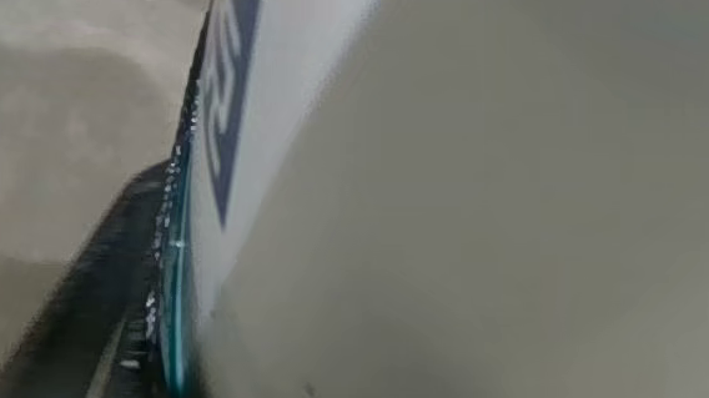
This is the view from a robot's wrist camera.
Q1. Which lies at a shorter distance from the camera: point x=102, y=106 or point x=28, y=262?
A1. Point x=28, y=262

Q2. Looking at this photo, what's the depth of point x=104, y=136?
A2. 292 mm

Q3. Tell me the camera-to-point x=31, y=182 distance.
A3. 272 mm

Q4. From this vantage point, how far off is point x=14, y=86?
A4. 289 mm

